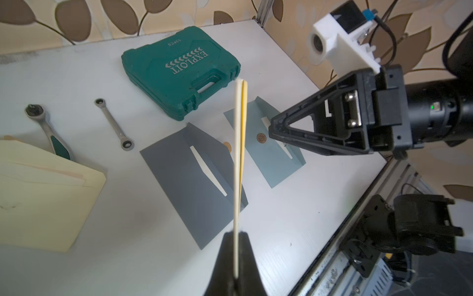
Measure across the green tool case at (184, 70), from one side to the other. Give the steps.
Actual span ≈ 18.5 cm
Opposite edges: (161, 40), (206, 99)
Span in pixels = √((206 − 161)² + (99 − 40)²) = 74 px
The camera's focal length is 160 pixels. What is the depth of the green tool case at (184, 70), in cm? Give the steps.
Distance = focal length × actual span ÷ span in pixels = 160 × 18.5 ÷ 74 = 40.0 cm
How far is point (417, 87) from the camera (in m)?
0.14
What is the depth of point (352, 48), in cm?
16.7
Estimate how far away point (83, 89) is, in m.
0.37
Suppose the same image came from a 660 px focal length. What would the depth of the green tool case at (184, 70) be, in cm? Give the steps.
Distance = focal length × actual span ÷ span in pixels = 660 × 18.5 ÷ 74 = 165.0 cm
